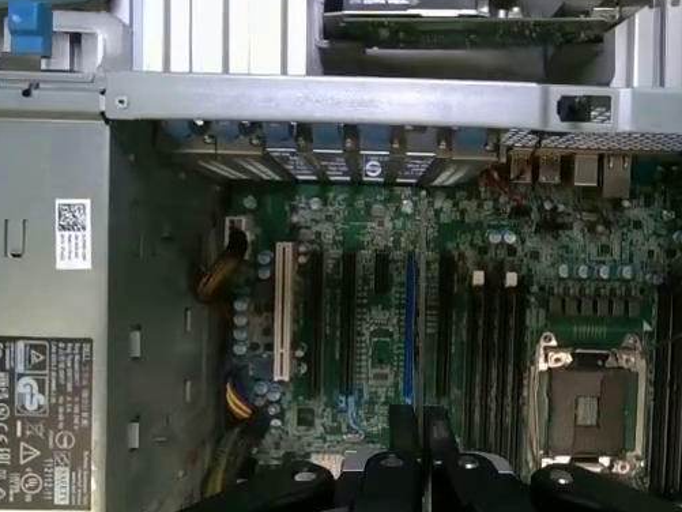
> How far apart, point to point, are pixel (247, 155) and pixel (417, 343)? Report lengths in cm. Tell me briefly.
The distance of pixel (247, 155) from pixel (417, 343) is about 16.7 centimeters.
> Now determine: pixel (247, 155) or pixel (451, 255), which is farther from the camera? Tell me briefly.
Between pixel (247, 155) and pixel (451, 255), the greater distance from the camera belongs to pixel (451, 255).
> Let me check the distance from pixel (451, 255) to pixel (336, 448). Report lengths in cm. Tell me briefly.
The real-world distance between pixel (451, 255) and pixel (336, 448) is approximately 14.6 centimeters.
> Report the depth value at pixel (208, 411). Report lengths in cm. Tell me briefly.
Pixel (208, 411) appears at a camera distance of 32.9 centimeters.
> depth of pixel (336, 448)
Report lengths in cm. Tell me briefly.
The z-distance from the camera to pixel (336, 448) is 34.8 centimeters.
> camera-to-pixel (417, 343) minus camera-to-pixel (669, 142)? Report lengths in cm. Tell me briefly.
Behind pixel (669, 142), at a greater camera distance, sits pixel (417, 343), by 13.4 centimeters.
